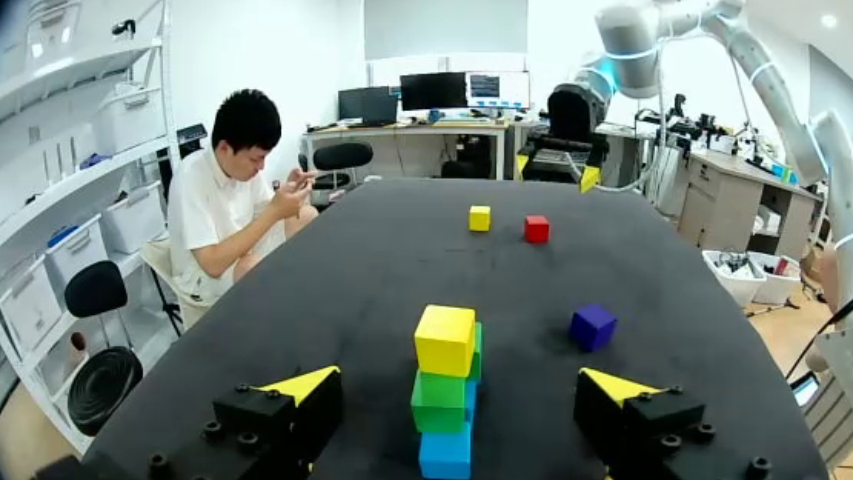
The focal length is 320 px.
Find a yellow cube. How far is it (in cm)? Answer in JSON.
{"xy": [444, 333], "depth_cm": 17.9}
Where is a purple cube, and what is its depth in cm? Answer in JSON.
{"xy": [594, 325], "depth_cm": 26.4}
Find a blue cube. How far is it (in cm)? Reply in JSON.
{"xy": [444, 454], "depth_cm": 16.6}
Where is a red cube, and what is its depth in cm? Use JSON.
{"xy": [537, 225], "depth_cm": 46.4}
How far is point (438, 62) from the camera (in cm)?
284.2
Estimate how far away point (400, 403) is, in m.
0.233
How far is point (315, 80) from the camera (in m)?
2.574
